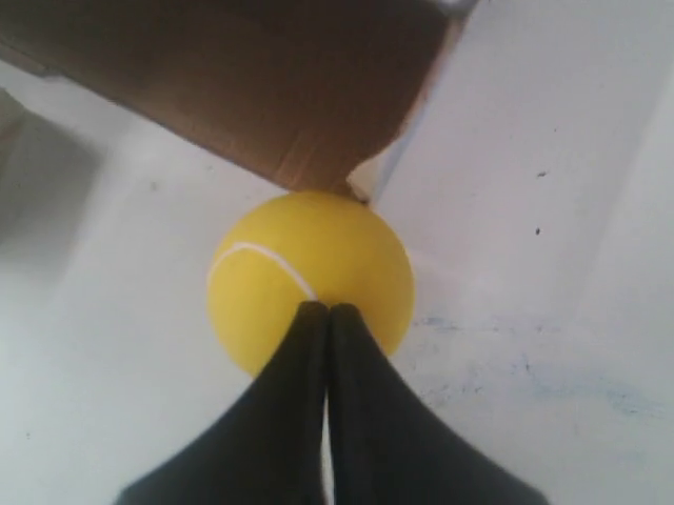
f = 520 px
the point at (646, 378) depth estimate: 17.6 cm
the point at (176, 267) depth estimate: 18.7 cm
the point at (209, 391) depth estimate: 17.7 cm
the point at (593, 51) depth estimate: 20.2 cm
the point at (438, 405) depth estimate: 17.7 cm
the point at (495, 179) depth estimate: 19.3 cm
